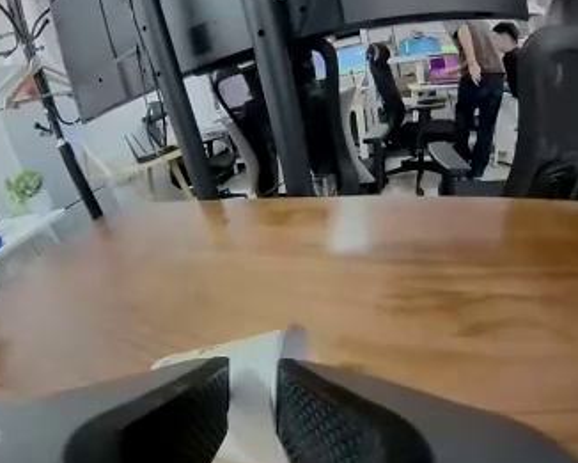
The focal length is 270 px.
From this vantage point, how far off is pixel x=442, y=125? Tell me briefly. 1.968 metres.
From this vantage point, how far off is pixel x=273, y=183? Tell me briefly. 1.169 metres.
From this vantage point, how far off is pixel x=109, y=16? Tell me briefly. 0.487 metres.
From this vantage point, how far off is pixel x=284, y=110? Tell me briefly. 0.405 metres.
